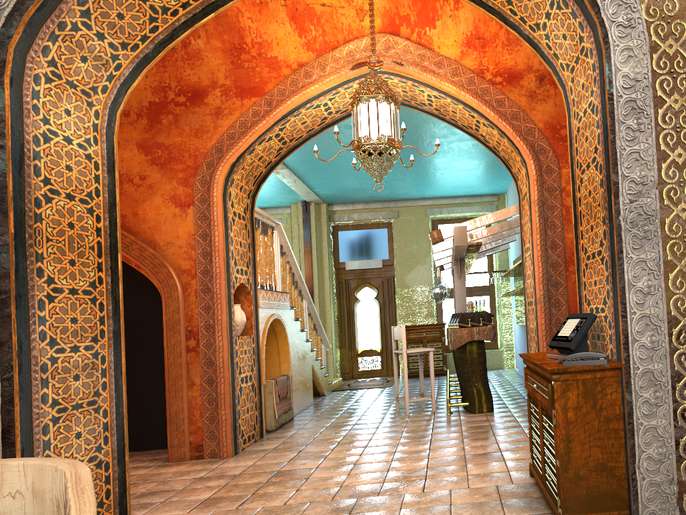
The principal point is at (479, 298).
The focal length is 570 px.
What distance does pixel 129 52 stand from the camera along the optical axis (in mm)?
4239

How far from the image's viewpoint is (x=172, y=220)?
256 inches

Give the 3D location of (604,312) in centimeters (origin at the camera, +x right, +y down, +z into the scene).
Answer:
(84, 9, 387)

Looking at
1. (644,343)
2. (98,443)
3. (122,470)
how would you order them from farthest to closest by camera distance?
(122,470) > (98,443) > (644,343)

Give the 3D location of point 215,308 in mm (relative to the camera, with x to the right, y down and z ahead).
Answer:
(-2981, 109, 6418)

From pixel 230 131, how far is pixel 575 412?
17.4ft

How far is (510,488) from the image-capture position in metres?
4.55

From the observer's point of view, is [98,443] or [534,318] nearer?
[98,443]

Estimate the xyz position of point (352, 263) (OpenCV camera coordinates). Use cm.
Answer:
(-325, -87, 1437)

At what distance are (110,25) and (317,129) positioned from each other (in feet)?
12.1

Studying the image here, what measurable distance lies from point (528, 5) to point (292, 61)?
354 centimetres

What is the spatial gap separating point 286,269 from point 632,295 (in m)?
7.28

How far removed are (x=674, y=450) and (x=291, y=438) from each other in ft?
17.6

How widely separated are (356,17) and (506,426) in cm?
511

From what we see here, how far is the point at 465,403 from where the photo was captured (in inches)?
327

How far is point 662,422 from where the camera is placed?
3393 millimetres

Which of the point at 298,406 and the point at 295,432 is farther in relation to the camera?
the point at 298,406

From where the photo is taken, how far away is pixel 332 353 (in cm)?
1388

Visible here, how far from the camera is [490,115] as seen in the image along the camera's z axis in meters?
6.70

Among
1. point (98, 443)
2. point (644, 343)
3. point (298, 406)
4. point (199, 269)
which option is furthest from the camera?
point (298, 406)

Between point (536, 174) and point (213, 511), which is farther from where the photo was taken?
point (536, 174)

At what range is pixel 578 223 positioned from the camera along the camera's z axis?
4480 mm

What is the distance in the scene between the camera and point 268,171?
7.58m
